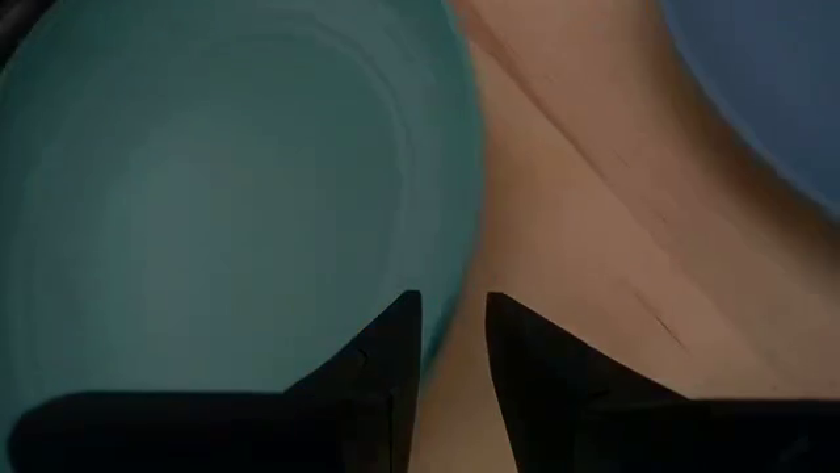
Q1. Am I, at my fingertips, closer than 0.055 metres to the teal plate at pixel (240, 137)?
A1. Nope

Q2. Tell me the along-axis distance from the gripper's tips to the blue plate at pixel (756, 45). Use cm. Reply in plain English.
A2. Only counting the approach direction, the blue plate at pixel (756, 45) is forward of the fingertip plane by 3.9 centimetres.

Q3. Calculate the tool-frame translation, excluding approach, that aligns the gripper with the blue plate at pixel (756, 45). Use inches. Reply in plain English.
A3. In the gripper's frame, pointing the fingers straight at the blue plate at pixel (756, 45) calls for a shift of 3.5 inches right and 2.6 inches up.

